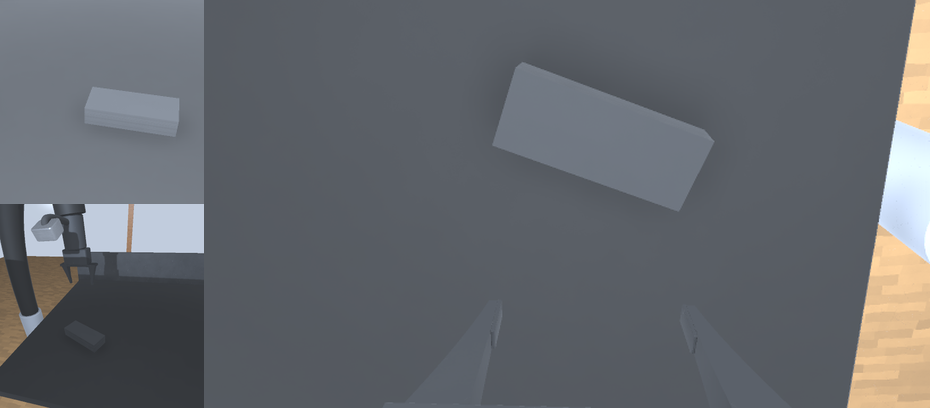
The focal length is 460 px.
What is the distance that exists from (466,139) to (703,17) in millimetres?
189

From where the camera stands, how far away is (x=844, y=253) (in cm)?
37.4

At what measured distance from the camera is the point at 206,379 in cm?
47.0

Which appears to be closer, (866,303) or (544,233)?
(544,233)

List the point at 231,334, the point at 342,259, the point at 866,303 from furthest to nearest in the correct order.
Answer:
the point at 866,303
the point at 231,334
the point at 342,259

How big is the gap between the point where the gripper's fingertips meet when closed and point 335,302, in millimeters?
343

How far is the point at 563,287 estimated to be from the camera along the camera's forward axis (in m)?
0.401

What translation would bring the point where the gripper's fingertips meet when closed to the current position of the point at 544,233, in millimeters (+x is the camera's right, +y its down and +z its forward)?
(-27, -13, 218)

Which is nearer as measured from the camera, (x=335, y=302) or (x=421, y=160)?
(x=421, y=160)

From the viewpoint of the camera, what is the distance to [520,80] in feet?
0.989

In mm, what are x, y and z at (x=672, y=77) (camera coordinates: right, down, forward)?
(74, -89, 326)

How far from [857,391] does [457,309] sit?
61.83 inches

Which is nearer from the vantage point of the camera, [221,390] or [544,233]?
[544,233]

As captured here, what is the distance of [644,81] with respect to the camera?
1.075ft

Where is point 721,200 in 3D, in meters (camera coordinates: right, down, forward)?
(0.121, -0.003, 0.361)

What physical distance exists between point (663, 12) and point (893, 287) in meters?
1.388

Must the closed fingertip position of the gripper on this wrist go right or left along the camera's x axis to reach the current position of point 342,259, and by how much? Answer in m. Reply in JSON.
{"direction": "left", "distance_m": 0.205}

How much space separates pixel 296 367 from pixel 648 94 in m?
0.423

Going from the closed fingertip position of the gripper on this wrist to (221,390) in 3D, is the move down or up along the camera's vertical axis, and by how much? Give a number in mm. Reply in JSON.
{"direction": "down", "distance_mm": 154}

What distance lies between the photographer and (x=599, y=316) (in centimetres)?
41.2

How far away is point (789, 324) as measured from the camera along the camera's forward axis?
1.325 feet

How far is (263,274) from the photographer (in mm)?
414

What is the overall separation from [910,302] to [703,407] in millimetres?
1246

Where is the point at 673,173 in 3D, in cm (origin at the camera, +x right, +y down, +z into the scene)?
(7.4, -2.2, 32.1)

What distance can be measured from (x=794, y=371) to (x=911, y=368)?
1375 mm

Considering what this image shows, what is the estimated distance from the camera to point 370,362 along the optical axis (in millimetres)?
449

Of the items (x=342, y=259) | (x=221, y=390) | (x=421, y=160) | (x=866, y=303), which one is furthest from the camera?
(x=866, y=303)
